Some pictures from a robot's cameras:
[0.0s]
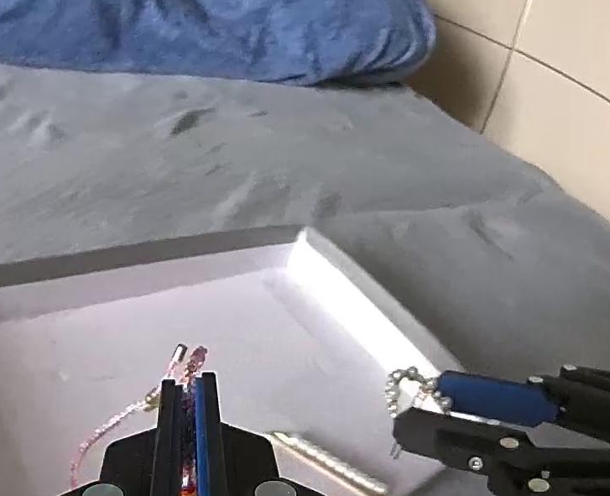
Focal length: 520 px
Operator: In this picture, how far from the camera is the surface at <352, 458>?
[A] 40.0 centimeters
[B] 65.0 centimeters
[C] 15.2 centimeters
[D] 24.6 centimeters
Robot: [D] 24.6 centimeters
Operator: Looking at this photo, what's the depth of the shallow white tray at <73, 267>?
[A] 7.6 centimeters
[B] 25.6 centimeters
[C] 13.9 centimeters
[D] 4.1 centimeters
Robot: [B] 25.6 centimeters
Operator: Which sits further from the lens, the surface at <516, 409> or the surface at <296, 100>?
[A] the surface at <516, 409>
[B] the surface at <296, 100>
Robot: [B] the surface at <296, 100>
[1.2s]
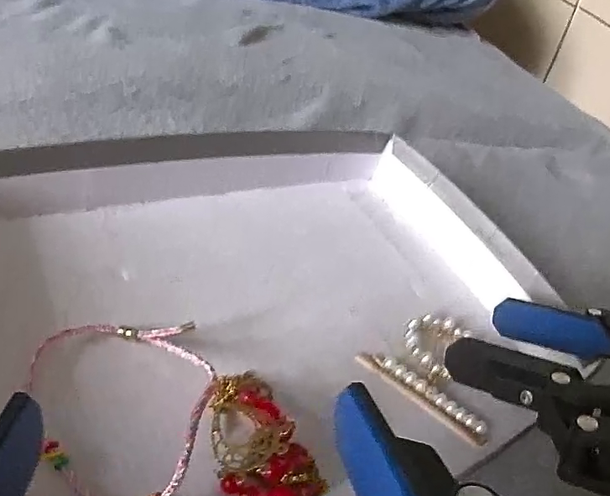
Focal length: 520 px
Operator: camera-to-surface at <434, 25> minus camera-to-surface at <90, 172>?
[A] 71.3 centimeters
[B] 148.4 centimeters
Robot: [A] 71.3 centimeters
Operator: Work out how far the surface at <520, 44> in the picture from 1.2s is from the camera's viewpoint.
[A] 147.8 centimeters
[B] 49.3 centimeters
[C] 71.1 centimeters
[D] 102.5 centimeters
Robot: [A] 147.8 centimeters
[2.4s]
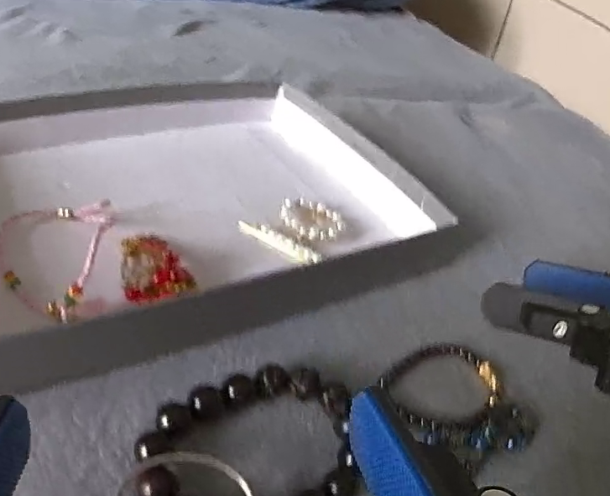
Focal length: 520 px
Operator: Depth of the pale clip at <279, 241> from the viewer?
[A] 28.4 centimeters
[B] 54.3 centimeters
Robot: [A] 28.4 centimeters
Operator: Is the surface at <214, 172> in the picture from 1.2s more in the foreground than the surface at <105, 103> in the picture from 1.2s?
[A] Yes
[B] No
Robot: [A] Yes
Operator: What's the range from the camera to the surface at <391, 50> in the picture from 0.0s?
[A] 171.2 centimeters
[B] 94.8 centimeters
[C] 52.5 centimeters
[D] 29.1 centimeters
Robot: [B] 94.8 centimeters
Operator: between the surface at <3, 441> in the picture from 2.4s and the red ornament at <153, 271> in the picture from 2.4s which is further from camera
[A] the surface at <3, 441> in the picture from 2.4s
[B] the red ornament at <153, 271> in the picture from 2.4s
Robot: [B] the red ornament at <153, 271> in the picture from 2.4s
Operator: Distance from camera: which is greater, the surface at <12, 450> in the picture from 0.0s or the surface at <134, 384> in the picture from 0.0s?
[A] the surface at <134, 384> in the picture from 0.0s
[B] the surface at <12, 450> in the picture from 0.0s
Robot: [A] the surface at <134, 384> in the picture from 0.0s
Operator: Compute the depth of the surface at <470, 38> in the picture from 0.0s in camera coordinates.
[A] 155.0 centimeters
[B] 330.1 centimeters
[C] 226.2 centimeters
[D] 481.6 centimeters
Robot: [A] 155.0 centimeters
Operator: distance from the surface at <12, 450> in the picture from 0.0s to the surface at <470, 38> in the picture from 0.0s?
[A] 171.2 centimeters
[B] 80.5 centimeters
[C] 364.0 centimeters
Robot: [A] 171.2 centimeters
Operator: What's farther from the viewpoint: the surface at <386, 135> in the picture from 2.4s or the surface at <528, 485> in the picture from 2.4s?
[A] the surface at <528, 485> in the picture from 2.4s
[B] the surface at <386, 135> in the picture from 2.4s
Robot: [B] the surface at <386, 135> in the picture from 2.4s
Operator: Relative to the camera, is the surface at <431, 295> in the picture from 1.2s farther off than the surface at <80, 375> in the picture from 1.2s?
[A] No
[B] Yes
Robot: [B] Yes
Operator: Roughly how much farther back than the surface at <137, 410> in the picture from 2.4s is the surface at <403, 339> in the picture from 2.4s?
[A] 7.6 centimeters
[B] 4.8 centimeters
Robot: [A] 7.6 centimeters
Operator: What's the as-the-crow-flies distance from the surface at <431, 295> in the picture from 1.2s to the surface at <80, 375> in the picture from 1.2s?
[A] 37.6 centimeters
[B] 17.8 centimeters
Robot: [B] 17.8 centimeters
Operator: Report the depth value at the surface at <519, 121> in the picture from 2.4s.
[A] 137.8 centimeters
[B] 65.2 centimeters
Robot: [B] 65.2 centimeters
